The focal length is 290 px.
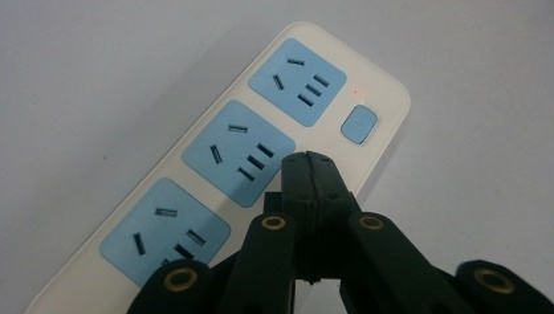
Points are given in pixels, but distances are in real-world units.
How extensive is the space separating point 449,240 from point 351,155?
0.076 m

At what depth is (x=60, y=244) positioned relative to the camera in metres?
0.126

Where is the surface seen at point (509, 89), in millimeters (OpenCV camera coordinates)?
(146, -42, 178)

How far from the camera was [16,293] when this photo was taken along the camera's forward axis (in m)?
0.120

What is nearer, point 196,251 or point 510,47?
point 196,251

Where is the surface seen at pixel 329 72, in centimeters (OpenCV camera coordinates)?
(2.4, -3.9, 13.2)

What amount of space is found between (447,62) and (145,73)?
0.179 metres

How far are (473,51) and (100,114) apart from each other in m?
0.224

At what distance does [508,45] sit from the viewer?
18.8cm

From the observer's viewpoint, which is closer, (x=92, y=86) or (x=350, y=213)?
(x=350, y=213)

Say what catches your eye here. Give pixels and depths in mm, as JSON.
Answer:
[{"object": "power strip", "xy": [224, 163], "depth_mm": 113}]

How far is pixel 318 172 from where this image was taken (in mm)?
89

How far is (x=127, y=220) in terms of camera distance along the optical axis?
0.338ft

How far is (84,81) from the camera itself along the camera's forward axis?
0.487 ft

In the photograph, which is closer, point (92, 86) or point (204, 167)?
point (204, 167)

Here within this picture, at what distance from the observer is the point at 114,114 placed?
0.145m

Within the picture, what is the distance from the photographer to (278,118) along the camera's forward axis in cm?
12.2

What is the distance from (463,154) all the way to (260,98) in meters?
0.121
